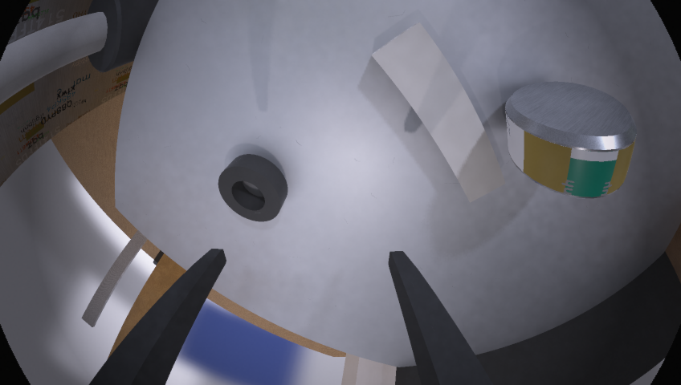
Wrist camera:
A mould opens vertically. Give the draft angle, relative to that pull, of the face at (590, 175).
approx. 66 deg
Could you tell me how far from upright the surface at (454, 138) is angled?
approx. 90 deg
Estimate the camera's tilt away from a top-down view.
approx. 40 deg
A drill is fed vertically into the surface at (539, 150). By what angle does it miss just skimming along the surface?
approx. 26 deg
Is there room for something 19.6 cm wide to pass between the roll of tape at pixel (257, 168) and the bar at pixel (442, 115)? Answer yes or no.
no
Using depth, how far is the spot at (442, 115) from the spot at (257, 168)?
approx. 13.3 cm
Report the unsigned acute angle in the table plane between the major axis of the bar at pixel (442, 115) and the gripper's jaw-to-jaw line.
approx. 48 deg
